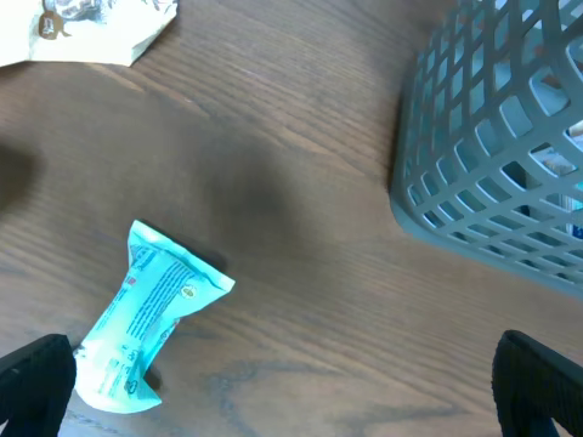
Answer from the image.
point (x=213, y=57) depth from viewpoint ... 15 in.
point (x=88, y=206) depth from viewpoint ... 11 in.
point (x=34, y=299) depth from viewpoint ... 10 in.
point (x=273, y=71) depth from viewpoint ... 16 in.
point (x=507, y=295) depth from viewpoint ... 15 in.
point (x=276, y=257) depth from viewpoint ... 13 in.
